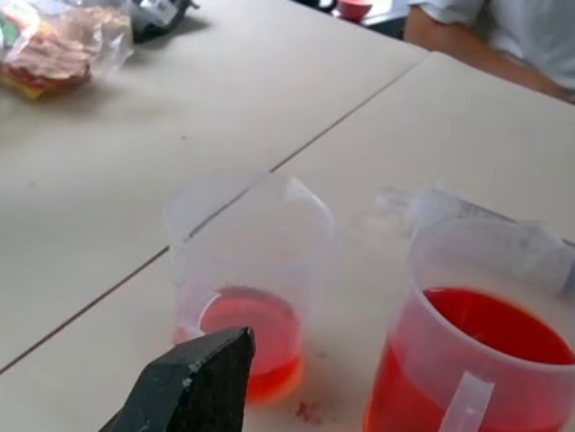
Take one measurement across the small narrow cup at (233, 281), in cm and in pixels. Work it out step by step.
Physical size ≈ 6.8 cm
Edge pixels: (173, 267), (316, 300)
Apparent size = √((316 - 173)² + (300 - 267)²) = 147 px
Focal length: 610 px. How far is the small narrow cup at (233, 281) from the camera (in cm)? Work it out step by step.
Depth = focal length · physical size / apparent size = 610 · 6.8 / 147 = 28.2 cm
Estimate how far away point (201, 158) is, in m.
0.46
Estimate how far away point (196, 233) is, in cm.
26.7
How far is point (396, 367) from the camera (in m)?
0.25
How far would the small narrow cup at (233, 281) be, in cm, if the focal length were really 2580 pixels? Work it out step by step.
Depth = focal length · physical size / apparent size = 2580 · 6.8 / 147 = 119.3 cm
